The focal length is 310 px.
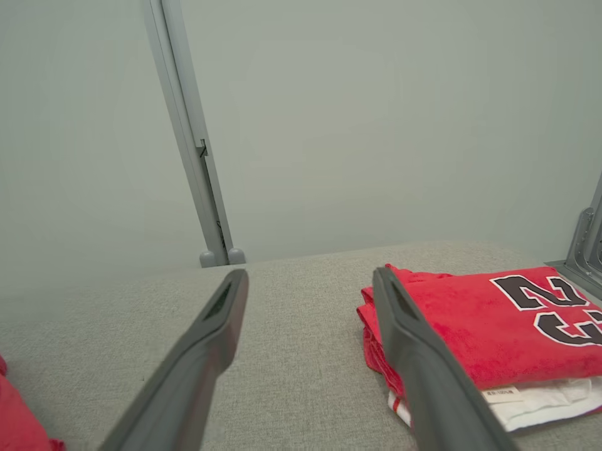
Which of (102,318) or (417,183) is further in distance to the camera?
(417,183)

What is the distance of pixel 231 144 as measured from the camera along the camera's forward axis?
2.262 feet

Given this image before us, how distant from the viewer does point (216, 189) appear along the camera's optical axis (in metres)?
0.724

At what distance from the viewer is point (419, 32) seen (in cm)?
63.3

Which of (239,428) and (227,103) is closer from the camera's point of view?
(239,428)

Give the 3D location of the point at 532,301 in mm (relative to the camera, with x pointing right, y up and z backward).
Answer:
(195, -64, -250)

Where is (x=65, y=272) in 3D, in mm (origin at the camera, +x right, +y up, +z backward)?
(-601, -121, -775)

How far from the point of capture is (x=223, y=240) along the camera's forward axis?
78.9 cm

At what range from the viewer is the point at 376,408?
0.199m

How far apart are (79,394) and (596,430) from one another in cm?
36.7

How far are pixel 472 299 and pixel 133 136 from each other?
0.697 m

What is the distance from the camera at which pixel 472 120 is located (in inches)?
27.63

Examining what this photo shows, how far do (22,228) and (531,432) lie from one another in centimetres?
98.5

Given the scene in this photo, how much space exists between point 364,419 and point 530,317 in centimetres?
15.6

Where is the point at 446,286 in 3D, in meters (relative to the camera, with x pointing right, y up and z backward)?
(0.131, -0.055, -0.271)

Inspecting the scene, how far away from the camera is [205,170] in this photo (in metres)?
0.724

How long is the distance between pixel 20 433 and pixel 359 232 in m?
0.703

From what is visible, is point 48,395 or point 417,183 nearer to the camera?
point 48,395

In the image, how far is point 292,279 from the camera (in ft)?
1.238

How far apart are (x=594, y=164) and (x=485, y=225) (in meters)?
0.301

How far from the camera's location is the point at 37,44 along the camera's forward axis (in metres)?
0.596

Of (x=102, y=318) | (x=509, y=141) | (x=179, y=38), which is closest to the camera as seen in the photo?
(x=102, y=318)

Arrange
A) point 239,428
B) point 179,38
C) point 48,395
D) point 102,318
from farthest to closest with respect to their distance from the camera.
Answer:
point 179,38 → point 102,318 → point 48,395 → point 239,428
